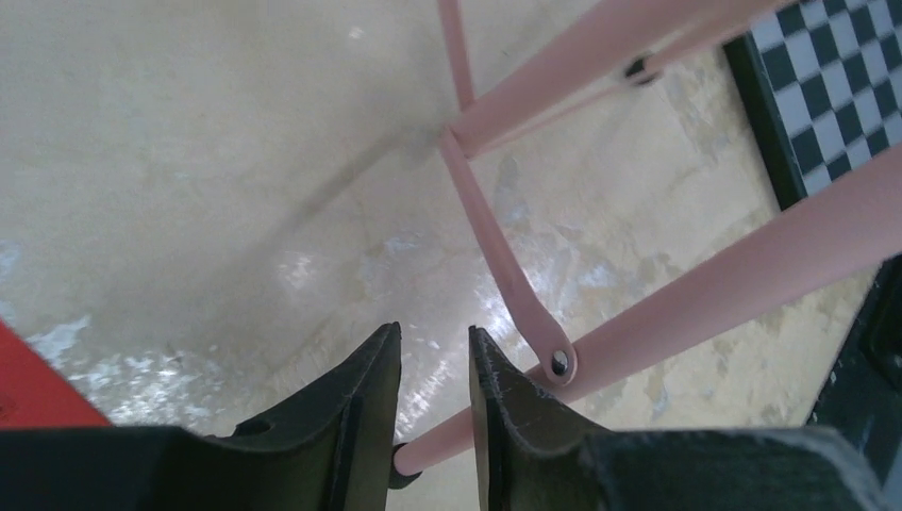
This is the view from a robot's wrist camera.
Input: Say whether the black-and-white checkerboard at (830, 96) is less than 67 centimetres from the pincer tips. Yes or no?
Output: Yes
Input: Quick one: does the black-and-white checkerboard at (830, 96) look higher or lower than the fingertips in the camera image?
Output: Higher
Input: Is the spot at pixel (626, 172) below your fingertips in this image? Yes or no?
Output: No
